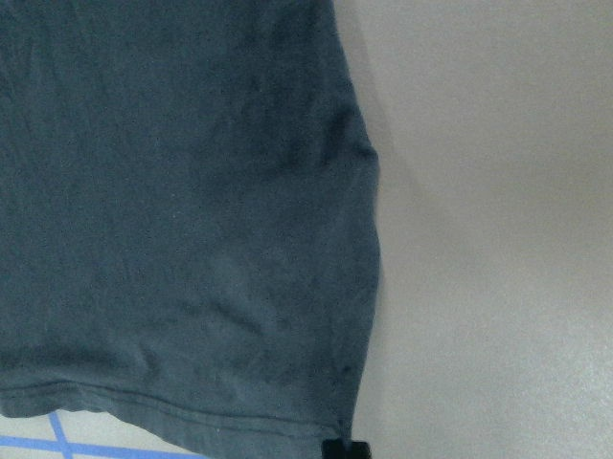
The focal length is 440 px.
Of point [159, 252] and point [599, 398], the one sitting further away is point [159, 252].
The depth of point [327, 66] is 19.6 cm.
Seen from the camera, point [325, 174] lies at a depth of 20.9 cm.
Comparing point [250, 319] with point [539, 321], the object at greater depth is point [250, 319].
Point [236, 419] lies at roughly 26.7 cm from the camera.
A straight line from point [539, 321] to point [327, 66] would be 14.9 cm long.
